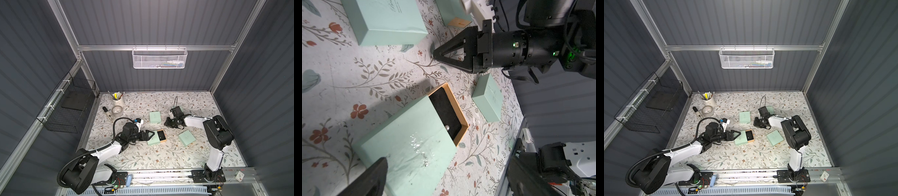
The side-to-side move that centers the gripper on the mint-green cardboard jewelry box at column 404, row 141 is 4.5 cm left.
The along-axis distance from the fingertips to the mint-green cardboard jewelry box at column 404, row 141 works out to 3.3 cm.
